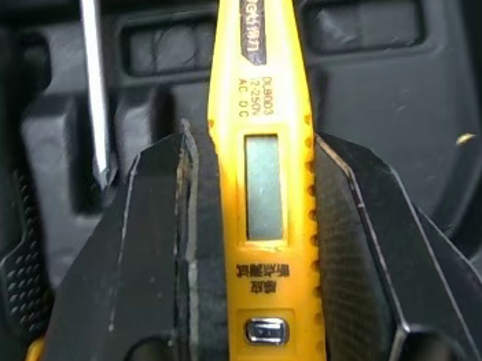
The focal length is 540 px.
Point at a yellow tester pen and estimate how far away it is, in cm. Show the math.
Pixel: (257, 26)
Endpoints: (209, 122), (311, 115)
Size in the image = √((311 - 209)² + (122 - 115)²) = 102 px
Actual size ≈ 1.8 cm
Depth = focal length · actual size / size in the image = 540 · 1.8 / 102 = 9.5 cm
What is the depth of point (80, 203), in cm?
10.9
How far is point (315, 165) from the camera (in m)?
0.092
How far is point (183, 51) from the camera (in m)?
0.118
